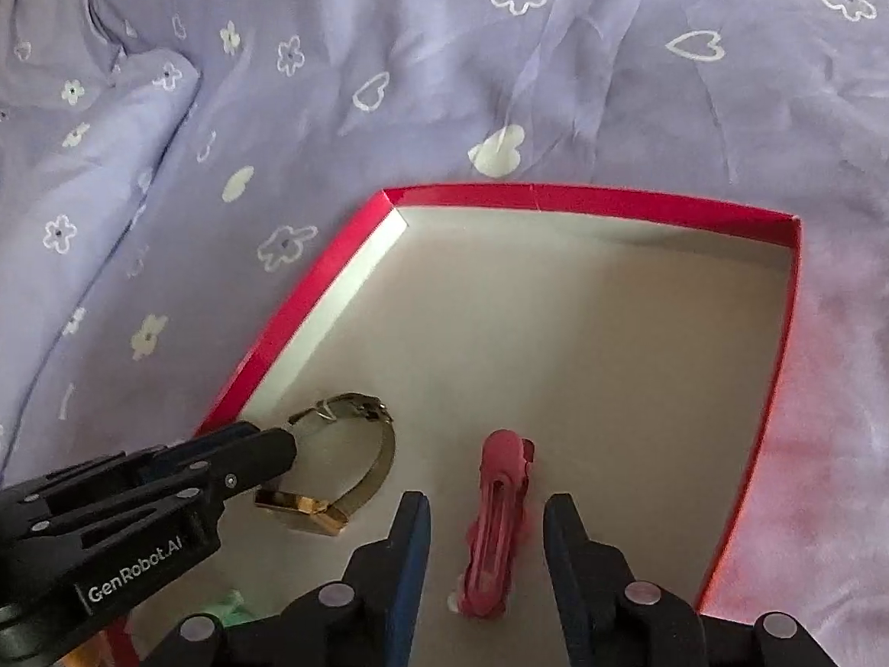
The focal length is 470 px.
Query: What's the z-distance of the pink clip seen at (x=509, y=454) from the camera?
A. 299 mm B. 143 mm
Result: B
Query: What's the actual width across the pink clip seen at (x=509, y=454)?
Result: 14 mm.
